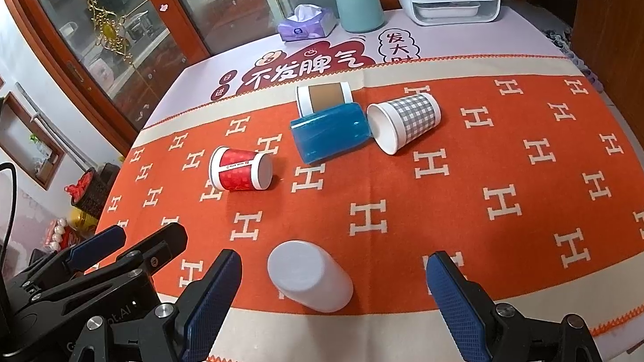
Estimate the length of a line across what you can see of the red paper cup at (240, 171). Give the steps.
True span ≈ 5.9 cm
Endpoints: (240, 149), (240, 190)
Span in pixels = 190 - 149 = 41 px
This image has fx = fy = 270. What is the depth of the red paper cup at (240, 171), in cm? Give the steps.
Depth = focal length * true span / span in pixels = 270 * 5.9 / 41 = 38.9 cm
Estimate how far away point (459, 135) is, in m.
0.369
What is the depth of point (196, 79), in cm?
73.9
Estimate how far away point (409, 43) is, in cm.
54.2
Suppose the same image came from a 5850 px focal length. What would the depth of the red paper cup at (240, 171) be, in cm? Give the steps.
Depth = focal length * true span / span in pixels = 5850 * 5.9 / 41 = 841.8 cm
